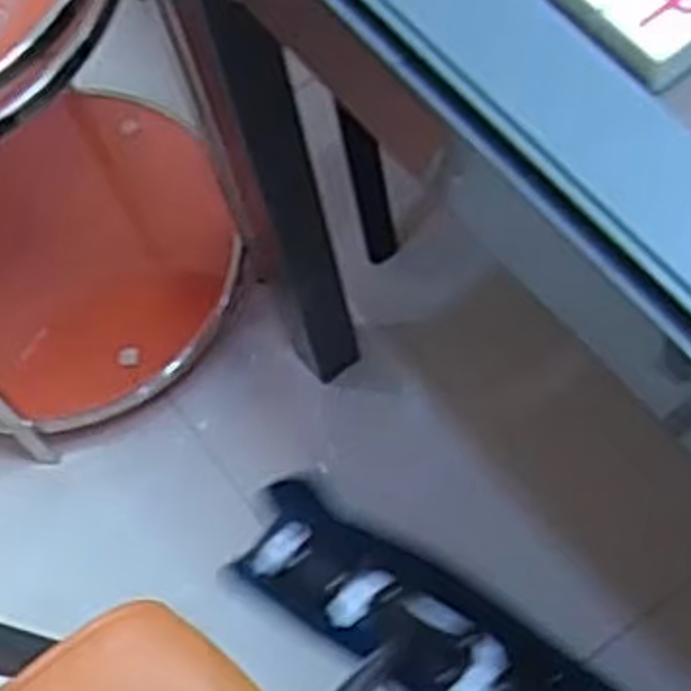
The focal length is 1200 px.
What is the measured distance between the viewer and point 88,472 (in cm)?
142.9

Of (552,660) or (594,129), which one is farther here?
(552,660)

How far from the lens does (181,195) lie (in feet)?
5.419

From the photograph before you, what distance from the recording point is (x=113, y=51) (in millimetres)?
1567

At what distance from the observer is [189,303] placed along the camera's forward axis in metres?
1.601

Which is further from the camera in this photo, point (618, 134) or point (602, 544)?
point (602, 544)

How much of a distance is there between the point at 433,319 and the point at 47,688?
0.786m

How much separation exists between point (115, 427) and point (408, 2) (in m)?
0.904

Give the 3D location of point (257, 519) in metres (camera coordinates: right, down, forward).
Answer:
(-0.099, 0.195, 1.352)

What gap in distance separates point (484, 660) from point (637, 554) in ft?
0.665

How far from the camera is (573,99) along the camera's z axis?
23.22 inches

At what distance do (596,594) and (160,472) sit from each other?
0.518 metres

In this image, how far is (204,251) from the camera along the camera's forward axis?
167.7 centimetres

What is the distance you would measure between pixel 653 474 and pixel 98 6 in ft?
2.280

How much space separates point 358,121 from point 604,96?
0.849m

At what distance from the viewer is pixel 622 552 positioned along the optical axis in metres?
1.268

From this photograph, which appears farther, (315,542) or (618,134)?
(315,542)

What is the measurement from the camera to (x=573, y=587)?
1302 millimetres

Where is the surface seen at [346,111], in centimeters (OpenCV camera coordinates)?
(0.4, -26.3, 141.1)

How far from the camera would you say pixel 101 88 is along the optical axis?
5.213ft

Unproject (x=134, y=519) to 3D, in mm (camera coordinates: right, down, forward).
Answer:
(-239, 200, 1394)
